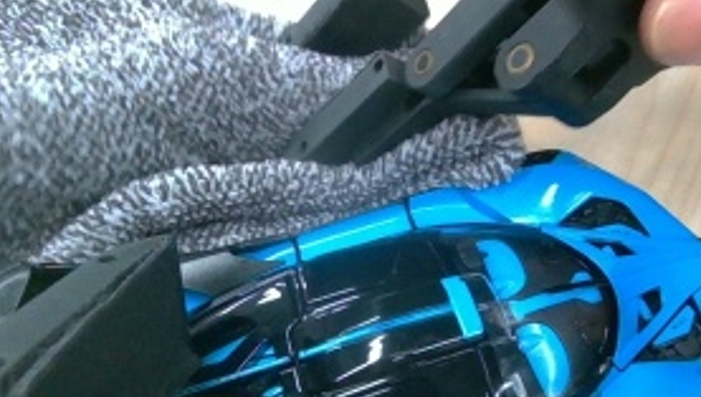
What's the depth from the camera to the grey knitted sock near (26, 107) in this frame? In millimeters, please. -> About 109 mm.
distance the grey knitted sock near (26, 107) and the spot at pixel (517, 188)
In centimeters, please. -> Best guess: 9.9 cm.
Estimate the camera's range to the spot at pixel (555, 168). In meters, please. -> 0.121 m or so.
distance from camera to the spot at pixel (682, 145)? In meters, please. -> Depth: 0.150 m.
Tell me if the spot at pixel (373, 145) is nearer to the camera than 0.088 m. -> nope
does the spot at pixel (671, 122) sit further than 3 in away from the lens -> yep
